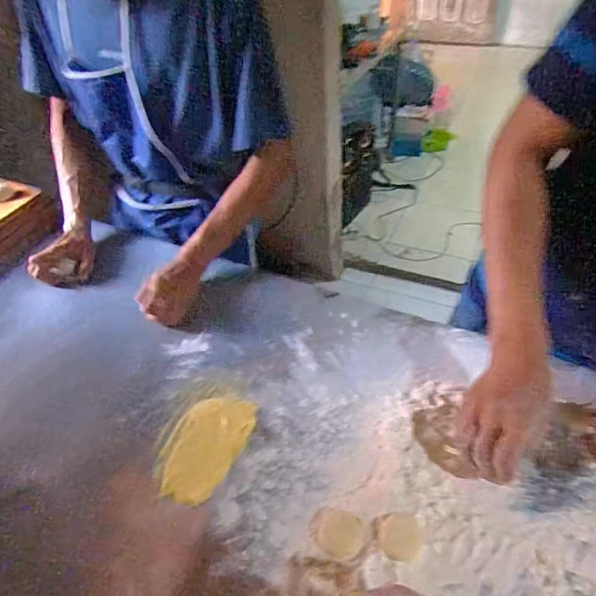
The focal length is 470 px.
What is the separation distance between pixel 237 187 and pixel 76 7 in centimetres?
38.8

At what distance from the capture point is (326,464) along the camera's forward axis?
0.597 m

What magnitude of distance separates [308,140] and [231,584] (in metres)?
1.688

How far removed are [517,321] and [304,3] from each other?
1.486m

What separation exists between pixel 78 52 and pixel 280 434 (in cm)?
73.1

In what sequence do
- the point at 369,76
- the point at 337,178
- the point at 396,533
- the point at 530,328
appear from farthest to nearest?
1. the point at 369,76
2. the point at 337,178
3. the point at 530,328
4. the point at 396,533

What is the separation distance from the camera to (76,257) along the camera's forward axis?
3.065 ft

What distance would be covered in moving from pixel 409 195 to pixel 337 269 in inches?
33.97

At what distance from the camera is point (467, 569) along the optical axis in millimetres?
497

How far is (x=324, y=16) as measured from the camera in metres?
1.643

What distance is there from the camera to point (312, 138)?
6.215 feet

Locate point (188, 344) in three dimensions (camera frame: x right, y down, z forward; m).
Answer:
(-0.176, 0.075, 0.758)

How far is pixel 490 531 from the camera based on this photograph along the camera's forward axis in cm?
52.2

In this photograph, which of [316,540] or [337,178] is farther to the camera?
[337,178]

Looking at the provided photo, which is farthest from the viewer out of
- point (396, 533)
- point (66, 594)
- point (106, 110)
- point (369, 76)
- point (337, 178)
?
point (369, 76)

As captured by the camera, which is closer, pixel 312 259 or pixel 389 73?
pixel 312 259

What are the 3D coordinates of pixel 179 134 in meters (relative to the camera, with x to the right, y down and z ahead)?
(-0.211, -0.291, 0.840)

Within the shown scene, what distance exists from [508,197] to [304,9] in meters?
1.360

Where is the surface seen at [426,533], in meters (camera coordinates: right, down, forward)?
(0.141, 0.258, 0.516)

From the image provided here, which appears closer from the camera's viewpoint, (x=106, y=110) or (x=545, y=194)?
(x=545, y=194)

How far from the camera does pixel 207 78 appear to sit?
0.771m

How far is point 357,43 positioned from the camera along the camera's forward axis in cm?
248.4

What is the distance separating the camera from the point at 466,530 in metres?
0.521
